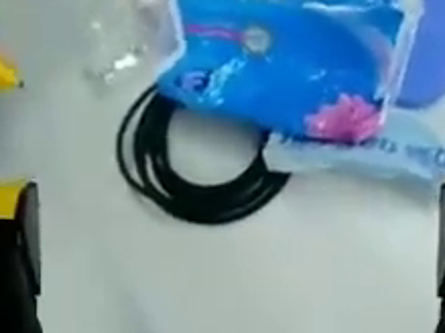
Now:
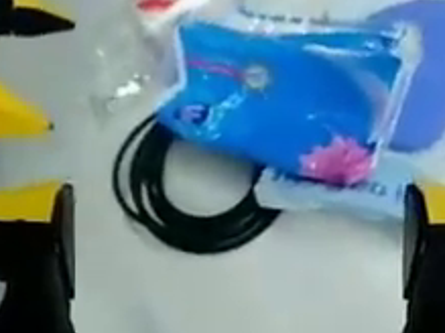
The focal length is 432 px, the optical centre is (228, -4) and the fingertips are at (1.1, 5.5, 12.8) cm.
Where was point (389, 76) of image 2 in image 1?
[391, 29]
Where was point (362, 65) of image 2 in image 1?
[364, 20]
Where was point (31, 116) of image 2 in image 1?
[3, 75]
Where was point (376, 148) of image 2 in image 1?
[383, 104]
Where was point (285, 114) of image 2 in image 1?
[288, 76]
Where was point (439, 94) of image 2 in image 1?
[442, 49]
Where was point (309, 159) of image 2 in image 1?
[317, 119]
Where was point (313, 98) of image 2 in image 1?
[316, 57]
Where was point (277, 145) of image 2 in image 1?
[282, 107]
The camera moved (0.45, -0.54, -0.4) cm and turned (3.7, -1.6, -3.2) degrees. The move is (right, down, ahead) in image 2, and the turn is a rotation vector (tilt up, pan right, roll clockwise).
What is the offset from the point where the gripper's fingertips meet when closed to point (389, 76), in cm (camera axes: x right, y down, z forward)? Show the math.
Match in image 1: (391, 29)
Lens distortion: noticeable, but triangulation still works here
Corrected for the turn = (391, 29) rotated by (-3.7, 1.6, 3.2) degrees = (403, 67)
Disparity in x = 403 - 389 = 14 px
Pixels from centre = 403 - 228 = 175 px
Depth = (focal length * move right - pixels from centre * move ahead) / disparity = (432 * 0.45 - 175 * (-0.4)) / 14 = (194.4 - (-70)) / 14 = 264.4 / 14 = 18.9 cm
Right of the camera ~ 7.5 cm
Down from the camera ~ 3.7 cm
From the fingertips = (right, down, depth) - fingertips = (7.5, 3.7, 18.9) - (1.1, 5.5, 12.8) = (6.4, -1.8, 6.1) cm
Is that point where the fingertips would close? no
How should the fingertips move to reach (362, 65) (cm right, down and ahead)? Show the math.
Match in image 1: (364, 20)
Lens distortion: too large to triangulate
Depth ~ 20.7 cm
Right of the camera ~ 6.7 cm
Down from the camera ~ 3.5 cm
From the fingertips = (right, down, depth) - fingertips = (6.7, 3.5, 20.7) - (1.1, 5.5, 12.8) = (5.6, -2.0, 7.9) cm
Is that point where the fingertips would close? no
